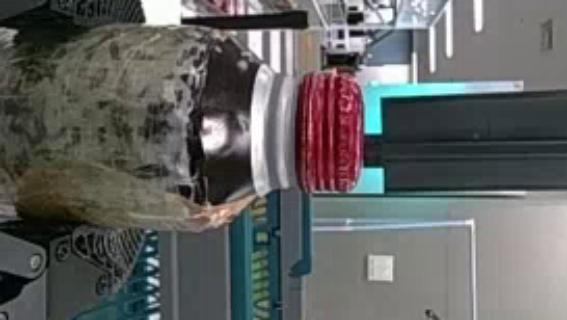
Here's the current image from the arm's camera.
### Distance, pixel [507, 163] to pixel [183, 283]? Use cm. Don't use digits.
one hundred forty-two centimetres

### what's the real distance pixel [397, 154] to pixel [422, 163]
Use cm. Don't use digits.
eleven centimetres

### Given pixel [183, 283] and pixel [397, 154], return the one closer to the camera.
pixel [183, 283]

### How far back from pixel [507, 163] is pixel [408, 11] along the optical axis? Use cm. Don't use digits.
fifty centimetres

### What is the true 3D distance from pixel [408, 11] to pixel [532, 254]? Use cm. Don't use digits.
one hundred thirty-one centimetres

